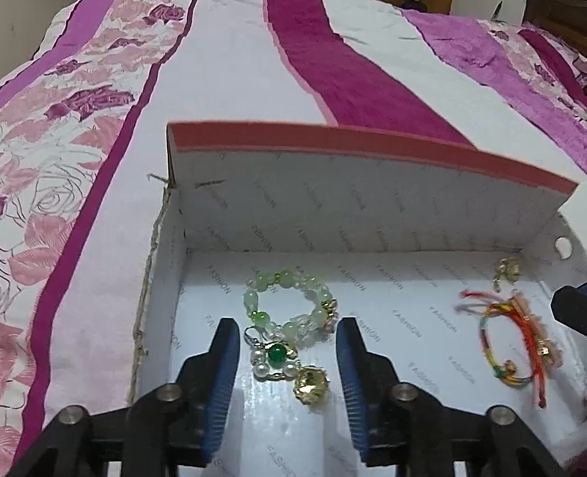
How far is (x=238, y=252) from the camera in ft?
0.656

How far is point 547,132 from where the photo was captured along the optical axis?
46.9cm

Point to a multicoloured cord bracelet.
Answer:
(516, 336)

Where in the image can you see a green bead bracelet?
(291,305)

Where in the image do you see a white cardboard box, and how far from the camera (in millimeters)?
[397,205], 188 millimeters

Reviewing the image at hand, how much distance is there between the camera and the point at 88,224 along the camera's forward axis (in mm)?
192

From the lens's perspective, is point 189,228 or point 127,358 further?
point 189,228

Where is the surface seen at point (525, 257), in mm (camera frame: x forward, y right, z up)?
(229, 194, -15)

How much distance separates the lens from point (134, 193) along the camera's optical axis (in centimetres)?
22.1

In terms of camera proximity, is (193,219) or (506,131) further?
(506,131)

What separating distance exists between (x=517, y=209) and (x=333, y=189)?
0.137 meters

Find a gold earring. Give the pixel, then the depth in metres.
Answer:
(507,269), 0.215 metres

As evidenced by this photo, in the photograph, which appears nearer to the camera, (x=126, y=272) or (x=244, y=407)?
(x=244, y=407)

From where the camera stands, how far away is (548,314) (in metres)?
0.192

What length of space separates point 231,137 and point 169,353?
0.104 m

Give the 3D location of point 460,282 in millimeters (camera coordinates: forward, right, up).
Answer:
(204, 112, -29)

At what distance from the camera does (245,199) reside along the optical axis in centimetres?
17.3

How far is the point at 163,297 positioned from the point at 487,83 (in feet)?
2.761

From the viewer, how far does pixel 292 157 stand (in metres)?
0.156

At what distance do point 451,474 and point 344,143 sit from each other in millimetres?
139

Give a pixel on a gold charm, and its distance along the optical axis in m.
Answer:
[311, 387], 0.142 m

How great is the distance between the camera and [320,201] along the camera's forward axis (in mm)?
182
